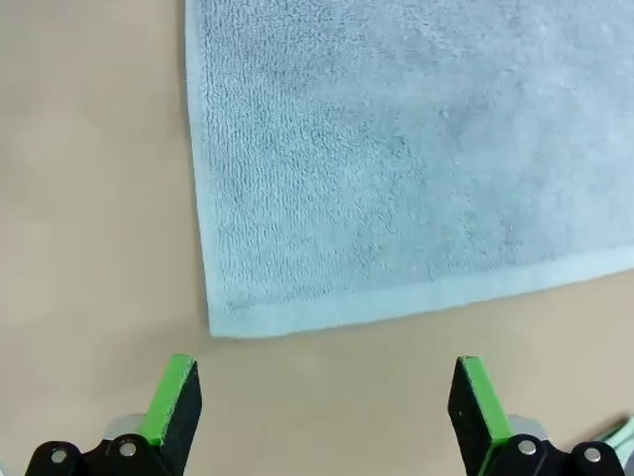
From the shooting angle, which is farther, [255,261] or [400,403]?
[400,403]

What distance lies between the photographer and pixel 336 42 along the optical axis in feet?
0.59

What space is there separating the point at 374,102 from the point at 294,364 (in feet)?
0.45

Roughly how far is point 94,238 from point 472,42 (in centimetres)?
19.6

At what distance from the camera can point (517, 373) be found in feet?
0.91

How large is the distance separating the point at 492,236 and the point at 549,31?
0.12 m

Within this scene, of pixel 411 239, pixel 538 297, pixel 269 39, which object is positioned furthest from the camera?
pixel 538 297

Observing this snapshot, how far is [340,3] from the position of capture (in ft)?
0.57

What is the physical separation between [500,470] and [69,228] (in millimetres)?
187

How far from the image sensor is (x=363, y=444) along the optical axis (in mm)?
266

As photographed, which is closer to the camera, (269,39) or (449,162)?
(269,39)

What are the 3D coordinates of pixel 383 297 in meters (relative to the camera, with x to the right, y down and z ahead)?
(0.034, 0.030, 0.228)

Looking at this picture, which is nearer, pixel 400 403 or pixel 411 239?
pixel 411 239

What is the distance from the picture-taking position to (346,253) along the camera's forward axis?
214mm

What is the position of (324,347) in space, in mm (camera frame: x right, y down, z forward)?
(4, 57, 231)

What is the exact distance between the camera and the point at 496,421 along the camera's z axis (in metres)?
0.10

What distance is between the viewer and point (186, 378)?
122 mm

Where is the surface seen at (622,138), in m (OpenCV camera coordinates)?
(0.190, -0.063, 0.231)

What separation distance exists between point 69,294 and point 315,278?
11.9cm

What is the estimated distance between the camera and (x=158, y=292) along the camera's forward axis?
0.20m

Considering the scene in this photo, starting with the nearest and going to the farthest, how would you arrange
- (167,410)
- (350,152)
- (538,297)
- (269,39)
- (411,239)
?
(167,410) → (269,39) → (350,152) → (411,239) → (538,297)

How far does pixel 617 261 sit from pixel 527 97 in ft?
0.48

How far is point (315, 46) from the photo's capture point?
178 millimetres
